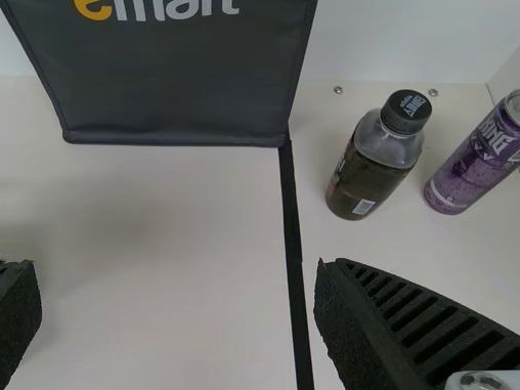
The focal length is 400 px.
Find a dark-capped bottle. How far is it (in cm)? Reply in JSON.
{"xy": [374, 160], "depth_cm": 39.1}
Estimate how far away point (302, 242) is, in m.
0.484
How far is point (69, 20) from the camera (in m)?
0.382
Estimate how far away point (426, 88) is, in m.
0.603
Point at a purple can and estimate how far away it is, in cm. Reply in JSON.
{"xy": [483, 153], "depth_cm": 40.8}
